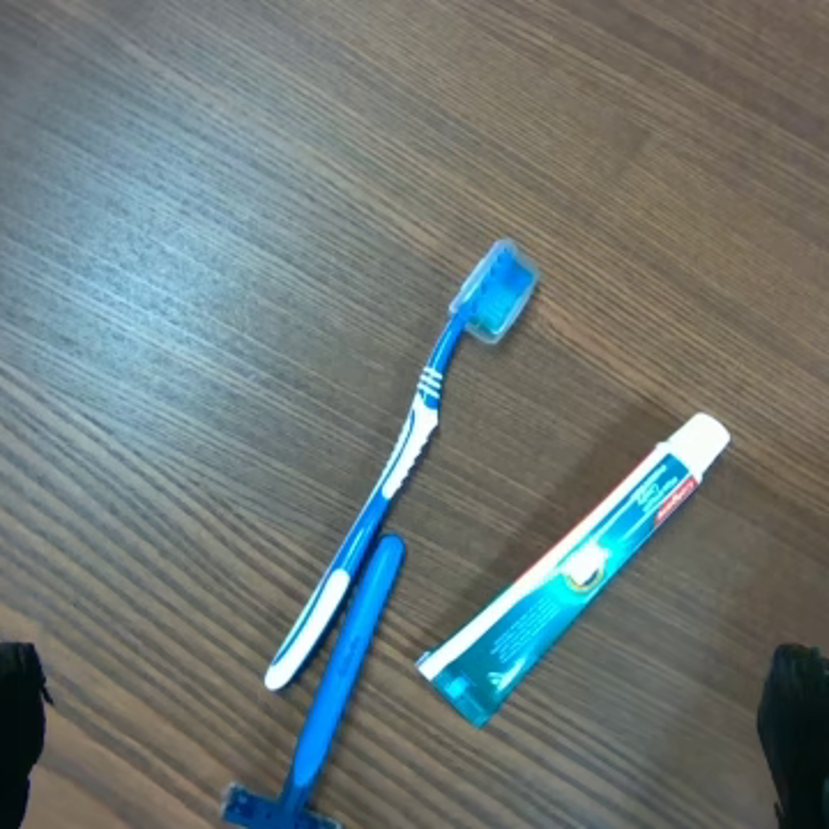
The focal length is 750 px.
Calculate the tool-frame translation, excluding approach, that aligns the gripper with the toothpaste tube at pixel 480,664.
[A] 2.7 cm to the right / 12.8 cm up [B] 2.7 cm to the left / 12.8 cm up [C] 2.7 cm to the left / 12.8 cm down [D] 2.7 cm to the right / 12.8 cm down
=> D
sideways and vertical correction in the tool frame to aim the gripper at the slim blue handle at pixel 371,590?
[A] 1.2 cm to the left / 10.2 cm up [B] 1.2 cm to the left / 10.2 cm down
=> B
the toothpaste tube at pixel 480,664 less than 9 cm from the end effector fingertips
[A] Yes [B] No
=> B
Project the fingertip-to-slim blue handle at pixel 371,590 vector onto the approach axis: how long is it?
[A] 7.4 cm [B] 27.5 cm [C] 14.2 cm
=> C
